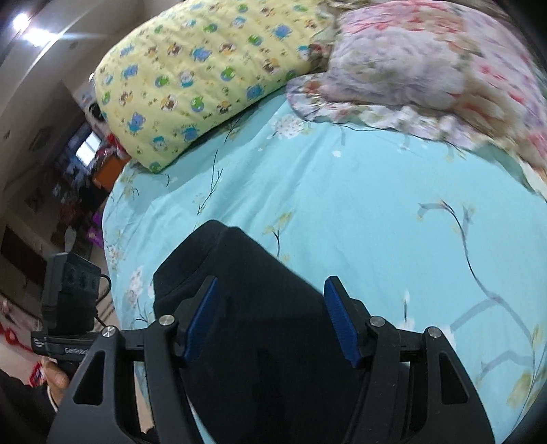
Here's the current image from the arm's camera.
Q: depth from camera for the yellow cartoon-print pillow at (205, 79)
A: Close to 28.2 centimeters.
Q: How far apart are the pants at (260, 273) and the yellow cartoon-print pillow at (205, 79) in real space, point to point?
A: Around 32.7 centimeters, point to point.
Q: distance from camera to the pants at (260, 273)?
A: Estimated at 16.2 centimeters.
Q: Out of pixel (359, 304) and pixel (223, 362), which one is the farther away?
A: It's pixel (223, 362).
